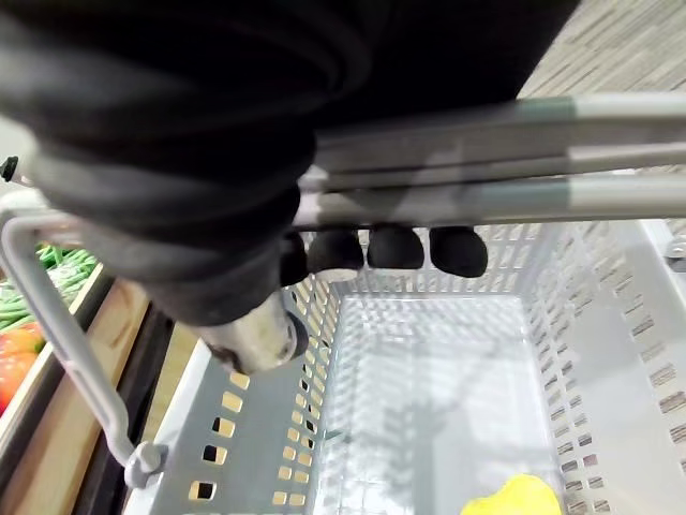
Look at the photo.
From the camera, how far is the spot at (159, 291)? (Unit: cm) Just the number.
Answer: 6.4
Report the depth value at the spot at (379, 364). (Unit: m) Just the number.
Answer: 0.354
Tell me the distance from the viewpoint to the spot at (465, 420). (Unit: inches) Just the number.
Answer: 12.2
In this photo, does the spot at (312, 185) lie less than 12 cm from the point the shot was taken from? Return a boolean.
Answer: true
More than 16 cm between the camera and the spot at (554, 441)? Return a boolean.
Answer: true
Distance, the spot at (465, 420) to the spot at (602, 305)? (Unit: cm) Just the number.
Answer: 15.9
